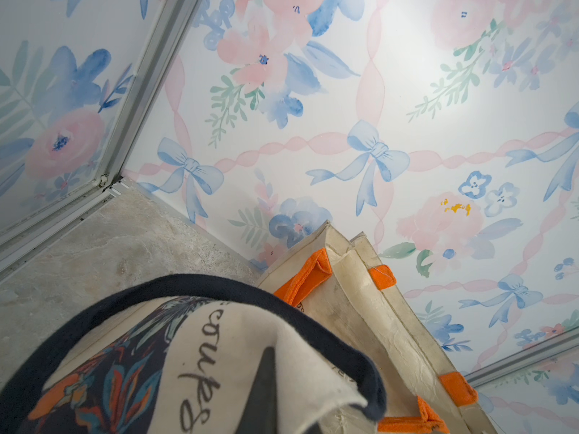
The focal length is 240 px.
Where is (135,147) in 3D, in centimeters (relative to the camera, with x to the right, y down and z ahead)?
(-31.6, -13.2, 48.4)

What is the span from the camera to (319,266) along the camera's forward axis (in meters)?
0.312

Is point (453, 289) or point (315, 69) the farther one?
point (453, 289)

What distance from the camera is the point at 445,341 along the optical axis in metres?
0.769

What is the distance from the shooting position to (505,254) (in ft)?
2.047

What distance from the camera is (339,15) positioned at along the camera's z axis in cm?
39.6

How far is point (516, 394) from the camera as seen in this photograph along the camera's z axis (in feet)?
2.463

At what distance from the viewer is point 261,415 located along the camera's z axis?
0.059 m

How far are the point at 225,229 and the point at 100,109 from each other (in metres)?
0.312

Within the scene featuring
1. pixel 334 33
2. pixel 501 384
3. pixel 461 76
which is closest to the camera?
pixel 334 33

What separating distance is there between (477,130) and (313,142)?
31.4 cm

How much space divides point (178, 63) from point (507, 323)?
104.0 cm

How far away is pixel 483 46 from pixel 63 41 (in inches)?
23.23

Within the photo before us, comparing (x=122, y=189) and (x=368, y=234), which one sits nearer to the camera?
(x=122, y=189)

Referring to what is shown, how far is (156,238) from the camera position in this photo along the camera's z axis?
0.441 metres

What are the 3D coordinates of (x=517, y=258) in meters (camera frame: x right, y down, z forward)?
(0.566, 0.096, 0.630)

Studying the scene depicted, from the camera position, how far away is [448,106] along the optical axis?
1.528 feet

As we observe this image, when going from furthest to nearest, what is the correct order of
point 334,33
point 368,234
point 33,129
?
point 368,234 > point 334,33 > point 33,129

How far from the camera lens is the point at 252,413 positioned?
0.194 ft

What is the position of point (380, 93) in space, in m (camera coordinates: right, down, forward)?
(0.164, -0.208, 0.452)

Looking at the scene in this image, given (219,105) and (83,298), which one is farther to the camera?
(219,105)

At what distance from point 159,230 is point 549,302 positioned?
1012 mm

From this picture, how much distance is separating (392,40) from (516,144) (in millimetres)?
320
